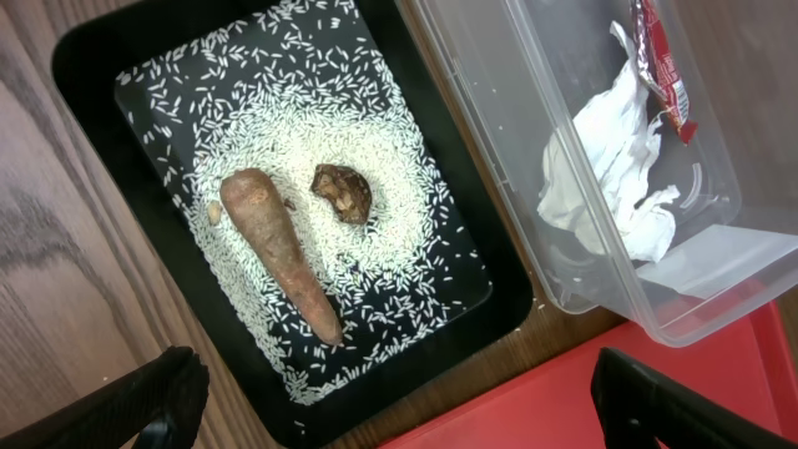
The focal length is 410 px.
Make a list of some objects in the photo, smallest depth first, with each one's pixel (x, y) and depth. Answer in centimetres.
- clear plastic container: [519, 71], 20.6 cm
- black tray: [86, 62], 22.3 cm
- brown carrot: [251, 200], 23.3 cm
- red snack wrapper: [657, 69], 28.3 cm
- white crumpled tissue: [621, 147], 29.4 cm
- red tray: [745, 367], 35.0 cm

